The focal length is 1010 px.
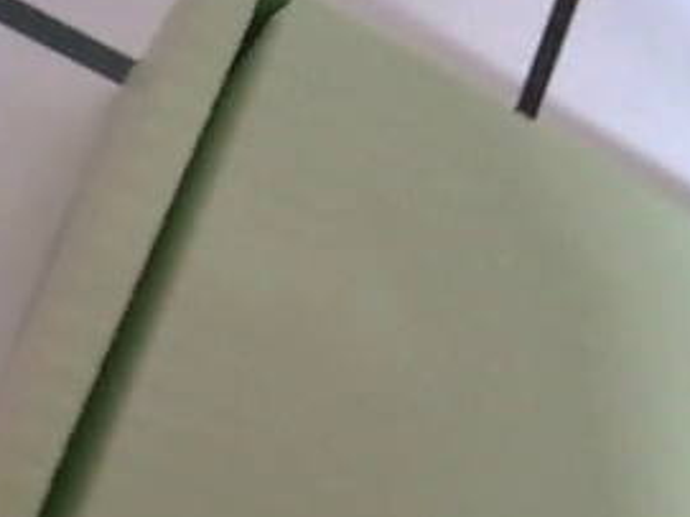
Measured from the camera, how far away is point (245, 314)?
134 mm

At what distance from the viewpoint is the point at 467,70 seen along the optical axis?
6.13 inches

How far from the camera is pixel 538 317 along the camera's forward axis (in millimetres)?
155

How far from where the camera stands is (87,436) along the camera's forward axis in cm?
12.4

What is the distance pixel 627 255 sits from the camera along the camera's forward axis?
165 mm

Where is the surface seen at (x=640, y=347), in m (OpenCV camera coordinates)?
(0.045, 0.014, 0.164)

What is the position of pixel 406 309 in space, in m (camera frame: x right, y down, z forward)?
(0.008, 0.007, 0.145)

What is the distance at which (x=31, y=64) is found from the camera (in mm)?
126

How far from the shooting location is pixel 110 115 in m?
0.130

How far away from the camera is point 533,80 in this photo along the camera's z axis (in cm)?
16.1

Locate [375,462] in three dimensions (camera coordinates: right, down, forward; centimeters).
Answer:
(0.4, 2.8, 13.9)

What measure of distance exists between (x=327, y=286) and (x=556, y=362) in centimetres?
3.9

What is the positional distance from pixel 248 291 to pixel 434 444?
0.035 metres

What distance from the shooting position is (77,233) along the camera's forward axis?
4.94 inches
